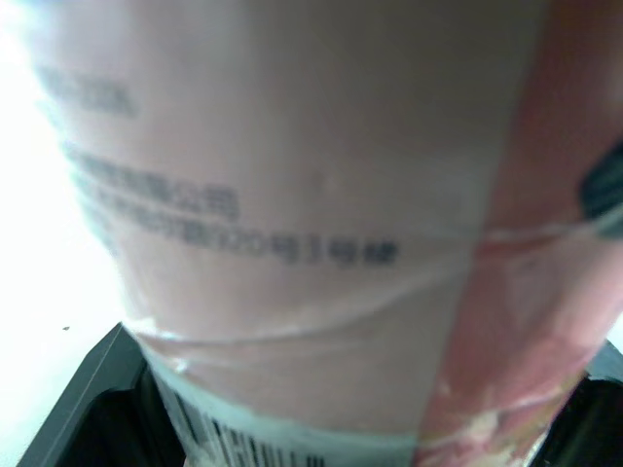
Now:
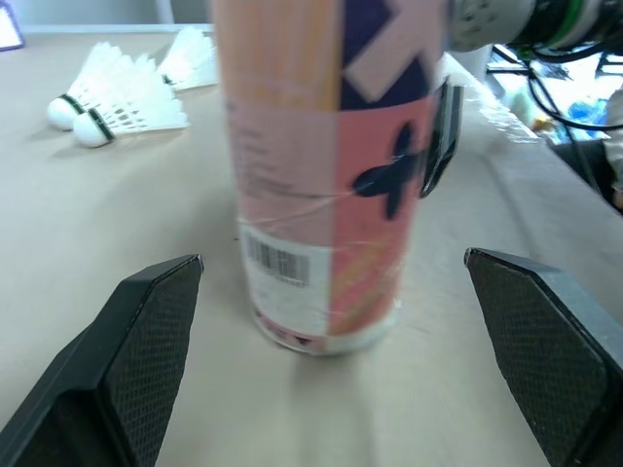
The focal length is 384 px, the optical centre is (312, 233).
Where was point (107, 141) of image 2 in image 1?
out of view
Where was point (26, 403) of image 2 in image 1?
on the gripper
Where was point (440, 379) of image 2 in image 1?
out of view
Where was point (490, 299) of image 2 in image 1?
on the gripper
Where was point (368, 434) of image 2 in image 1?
out of view
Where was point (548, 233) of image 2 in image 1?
out of view
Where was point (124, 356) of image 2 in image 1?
on the gripper
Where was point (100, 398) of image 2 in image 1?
on the gripper
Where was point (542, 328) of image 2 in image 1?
on the gripper
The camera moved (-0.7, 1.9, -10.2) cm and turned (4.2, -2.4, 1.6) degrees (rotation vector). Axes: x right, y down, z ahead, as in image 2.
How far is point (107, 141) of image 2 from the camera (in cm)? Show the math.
In image 1: out of view, so can't triangulate
Estimated depth ≈ 30.3 cm
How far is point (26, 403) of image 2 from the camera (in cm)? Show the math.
In image 1: it moves with the camera, so can't triangulate
Estimated depth ≈ 5.5 cm
